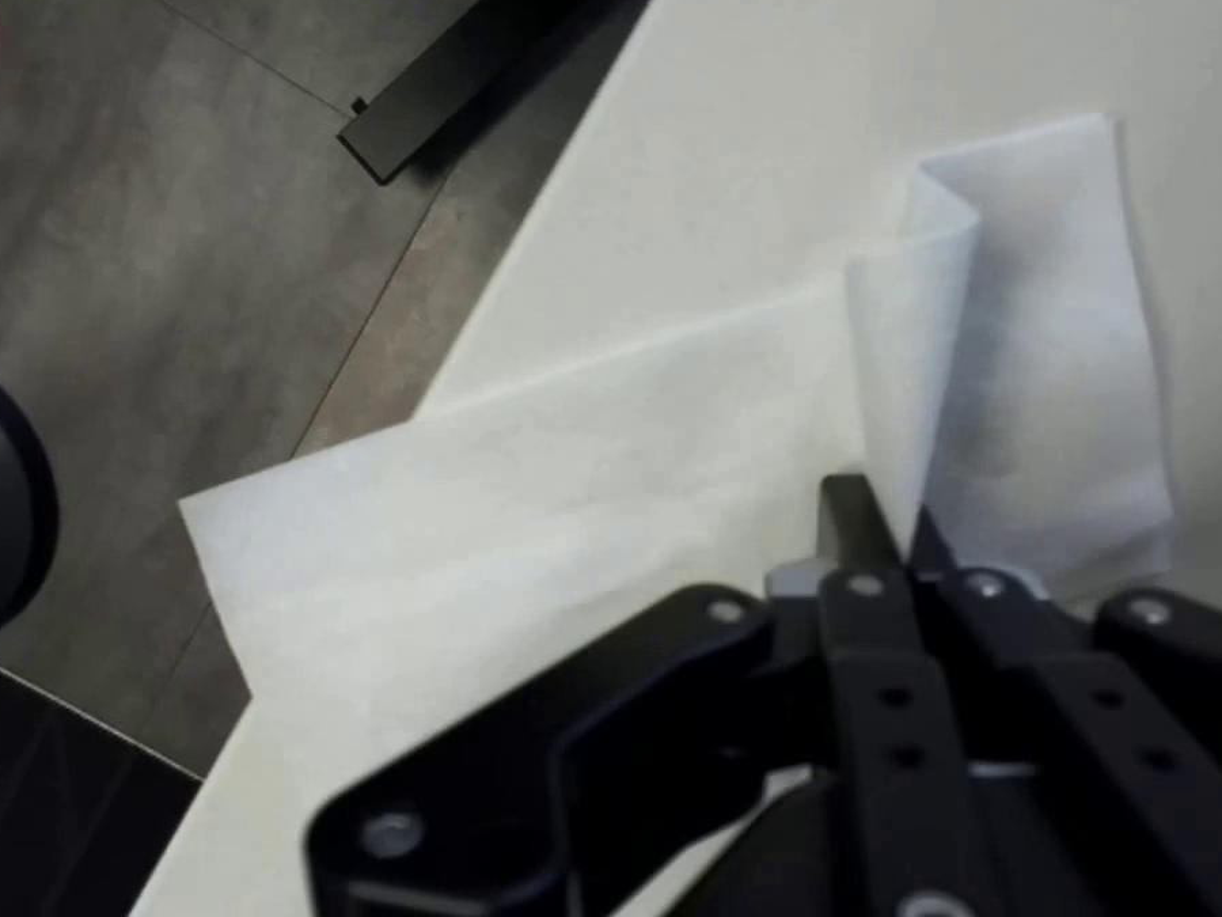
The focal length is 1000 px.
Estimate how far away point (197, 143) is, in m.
1.122
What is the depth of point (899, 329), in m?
0.162
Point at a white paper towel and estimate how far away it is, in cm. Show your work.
Position in the image: (436, 552)
Edge pixels: (219, 610), (1142, 322)
Apparent size = √((1142 − 219)² + (610 − 322)²) = 967 px
True size ≈ 16.9 cm
Depth = focal length × true size ÷ apparent size = 1000 × 16.9 ÷ 967 = 17.5 cm
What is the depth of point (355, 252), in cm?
113.9
